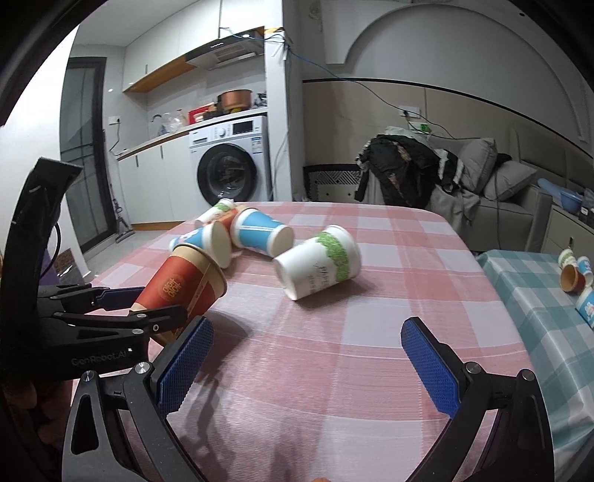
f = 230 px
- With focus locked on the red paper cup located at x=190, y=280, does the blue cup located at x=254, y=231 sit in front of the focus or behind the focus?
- Behind the focus
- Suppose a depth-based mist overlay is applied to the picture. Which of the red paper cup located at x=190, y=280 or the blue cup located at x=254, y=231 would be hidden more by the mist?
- The blue cup
